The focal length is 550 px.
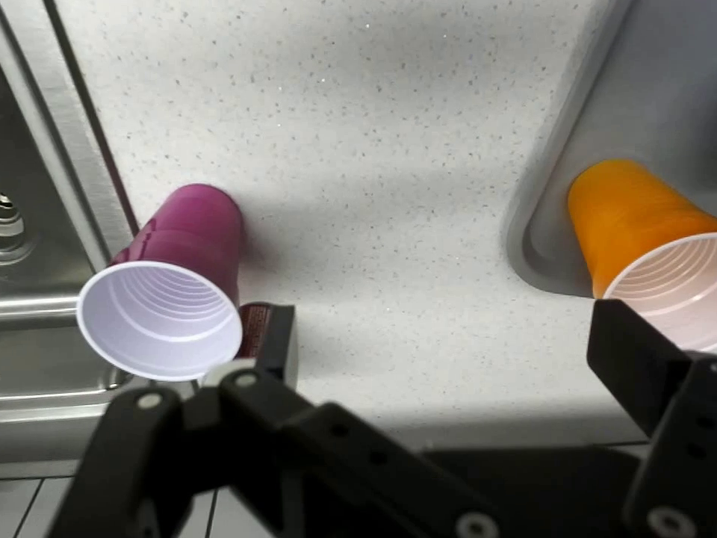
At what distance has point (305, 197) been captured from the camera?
0.397m

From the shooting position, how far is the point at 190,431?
0.107 m

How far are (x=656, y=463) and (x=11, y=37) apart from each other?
1.271 feet

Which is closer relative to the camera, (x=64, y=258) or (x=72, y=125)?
(x=72, y=125)

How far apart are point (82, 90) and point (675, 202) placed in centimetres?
36.9

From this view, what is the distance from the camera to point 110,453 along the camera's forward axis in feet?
0.298

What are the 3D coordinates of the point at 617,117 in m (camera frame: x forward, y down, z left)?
(0.363, -0.100, -0.170)

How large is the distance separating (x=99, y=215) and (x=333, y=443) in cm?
36.8

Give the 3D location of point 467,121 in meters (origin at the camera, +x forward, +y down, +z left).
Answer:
(0.365, -0.098, -0.073)

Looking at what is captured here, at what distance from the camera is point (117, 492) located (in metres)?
0.082

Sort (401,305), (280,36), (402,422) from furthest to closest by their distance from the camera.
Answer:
(402,422), (401,305), (280,36)

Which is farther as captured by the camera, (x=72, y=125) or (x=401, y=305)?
(x=401, y=305)

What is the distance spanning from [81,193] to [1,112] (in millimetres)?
170

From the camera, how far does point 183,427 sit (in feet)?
0.353

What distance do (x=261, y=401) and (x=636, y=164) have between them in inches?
14.19

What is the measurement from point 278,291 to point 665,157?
0.989 feet

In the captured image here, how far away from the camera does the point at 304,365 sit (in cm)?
50.6

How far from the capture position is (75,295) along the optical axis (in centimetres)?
58.1

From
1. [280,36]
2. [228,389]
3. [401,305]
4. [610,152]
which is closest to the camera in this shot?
[228,389]

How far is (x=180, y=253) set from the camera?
0.980 feet

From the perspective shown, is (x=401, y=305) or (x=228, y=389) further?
(x=401, y=305)

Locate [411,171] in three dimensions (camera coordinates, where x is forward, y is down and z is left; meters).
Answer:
(0.386, -0.069, -0.037)

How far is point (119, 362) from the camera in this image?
325 millimetres
